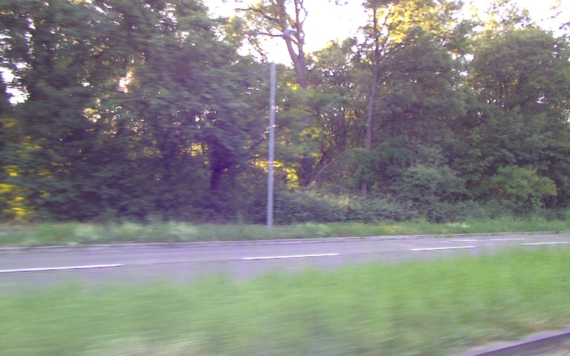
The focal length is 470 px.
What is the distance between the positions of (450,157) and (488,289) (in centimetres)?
3313

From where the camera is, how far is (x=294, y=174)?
34590 mm

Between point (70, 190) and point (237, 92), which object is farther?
point (237, 92)

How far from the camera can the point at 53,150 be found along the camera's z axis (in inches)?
761

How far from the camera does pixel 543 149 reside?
36.2 metres

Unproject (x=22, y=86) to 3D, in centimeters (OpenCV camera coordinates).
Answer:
(-981, -329, 1666)

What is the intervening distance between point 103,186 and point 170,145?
3285 millimetres

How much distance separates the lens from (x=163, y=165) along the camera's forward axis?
1961 cm

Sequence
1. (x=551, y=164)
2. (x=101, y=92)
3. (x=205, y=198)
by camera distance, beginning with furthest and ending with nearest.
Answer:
1. (x=551, y=164)
2. (x=205, y=198)
3. (x=101, y=92)

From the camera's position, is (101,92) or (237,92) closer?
(101,92)

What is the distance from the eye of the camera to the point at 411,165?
3003 cm

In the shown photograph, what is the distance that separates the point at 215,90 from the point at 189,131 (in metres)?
1.73

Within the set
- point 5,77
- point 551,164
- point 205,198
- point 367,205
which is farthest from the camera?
point 551,164

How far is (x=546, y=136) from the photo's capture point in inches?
1461

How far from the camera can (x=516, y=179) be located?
113 ft

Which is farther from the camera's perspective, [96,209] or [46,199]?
[96,209]

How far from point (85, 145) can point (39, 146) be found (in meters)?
2.38

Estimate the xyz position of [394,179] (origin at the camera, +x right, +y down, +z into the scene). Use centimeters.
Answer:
(734, 15, 3310)

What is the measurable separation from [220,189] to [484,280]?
16.1 meters

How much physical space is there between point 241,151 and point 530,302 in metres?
14.5

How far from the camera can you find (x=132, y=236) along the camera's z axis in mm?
13640

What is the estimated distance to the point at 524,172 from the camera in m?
34.7

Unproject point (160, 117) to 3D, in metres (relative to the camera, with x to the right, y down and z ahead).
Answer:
(-4.58, -2.11, 16.82)
